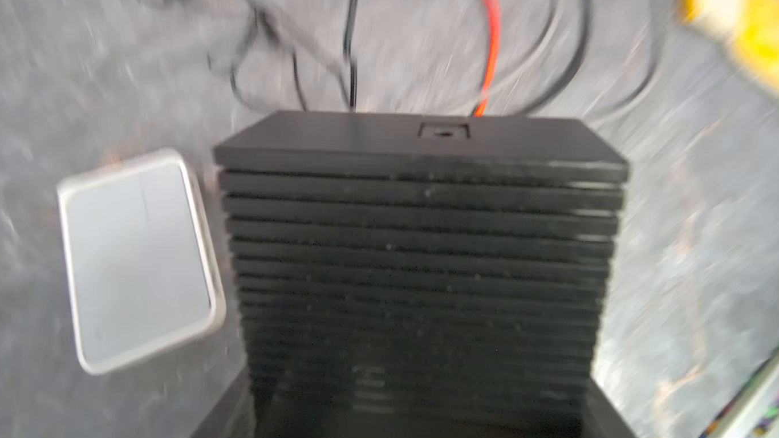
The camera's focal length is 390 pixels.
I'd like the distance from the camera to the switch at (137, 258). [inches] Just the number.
8.7

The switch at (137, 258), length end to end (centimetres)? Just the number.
11.0

